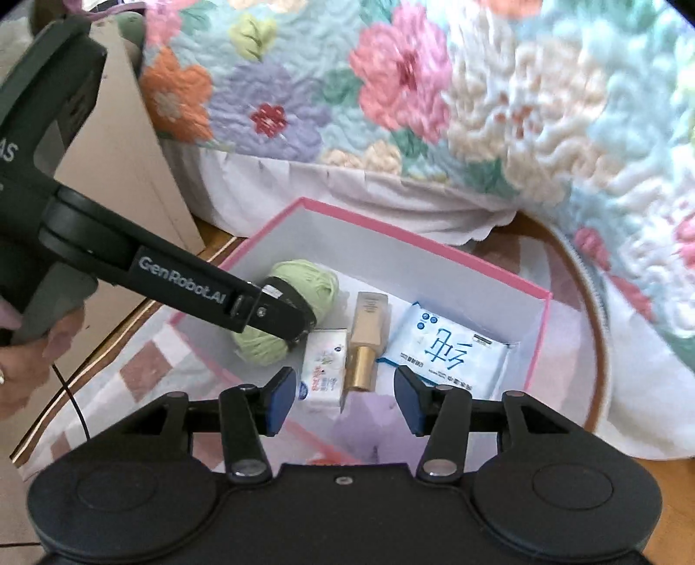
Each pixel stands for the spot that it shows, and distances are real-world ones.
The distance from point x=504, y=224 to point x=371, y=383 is 22 cm.
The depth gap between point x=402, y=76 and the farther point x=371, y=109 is 5 cm.
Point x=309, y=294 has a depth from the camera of 32 cm.
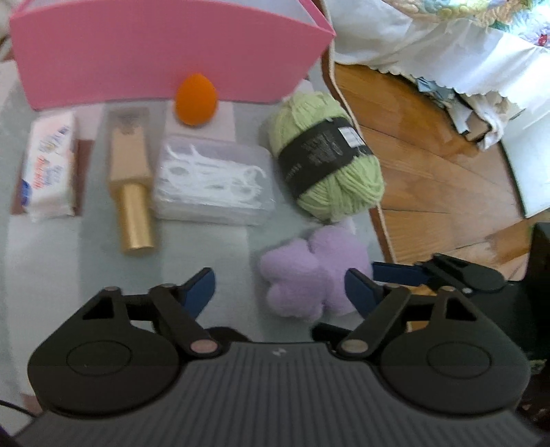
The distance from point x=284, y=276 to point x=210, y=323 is 6 cm.
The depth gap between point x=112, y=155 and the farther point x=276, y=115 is 7 cm.
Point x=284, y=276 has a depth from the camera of 17 cm.
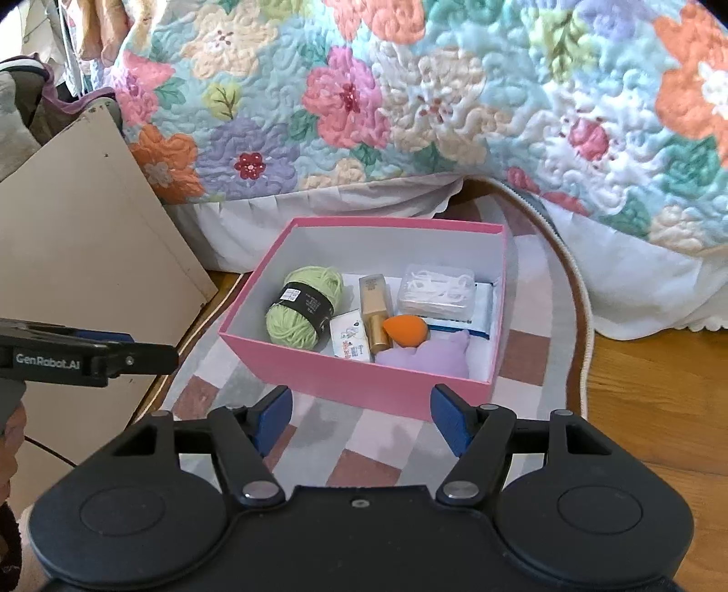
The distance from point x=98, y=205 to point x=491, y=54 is 48 cm.
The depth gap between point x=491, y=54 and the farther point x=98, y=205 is 12 cm.
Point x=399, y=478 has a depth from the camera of 31 cm.
